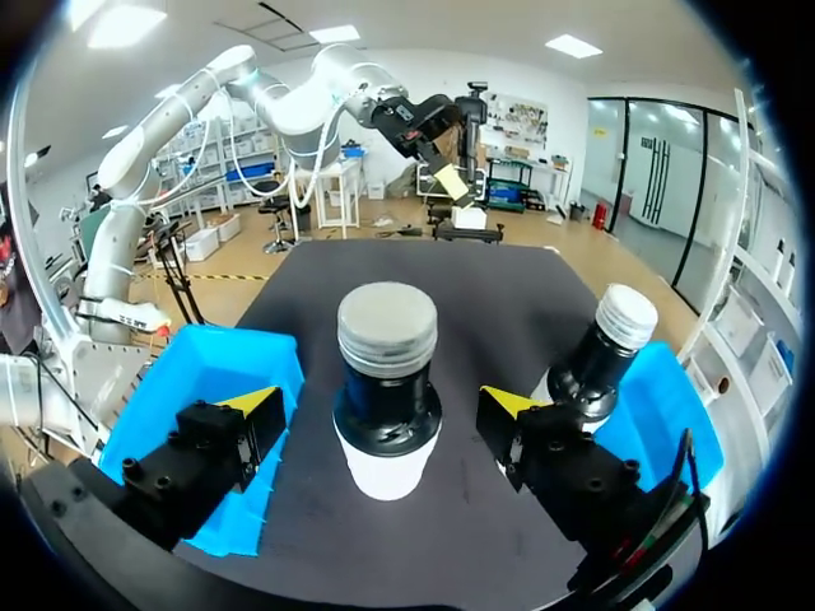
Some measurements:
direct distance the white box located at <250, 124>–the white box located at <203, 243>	251.5 cm
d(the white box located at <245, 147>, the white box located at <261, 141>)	33.0 cm
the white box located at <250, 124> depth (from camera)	322.0 cm
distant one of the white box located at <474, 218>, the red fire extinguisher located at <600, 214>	The red fire extinguisher
